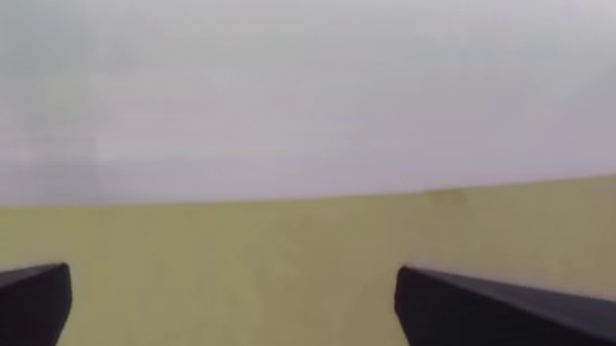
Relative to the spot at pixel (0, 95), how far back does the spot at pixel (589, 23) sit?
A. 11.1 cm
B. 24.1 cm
A
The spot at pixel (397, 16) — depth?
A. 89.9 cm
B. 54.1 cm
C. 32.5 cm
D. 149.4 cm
B
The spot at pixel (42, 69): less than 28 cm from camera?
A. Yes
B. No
B
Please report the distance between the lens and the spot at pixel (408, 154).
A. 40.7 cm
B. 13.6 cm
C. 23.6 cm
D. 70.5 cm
D
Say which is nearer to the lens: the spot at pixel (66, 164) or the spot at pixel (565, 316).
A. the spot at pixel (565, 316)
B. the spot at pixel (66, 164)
A
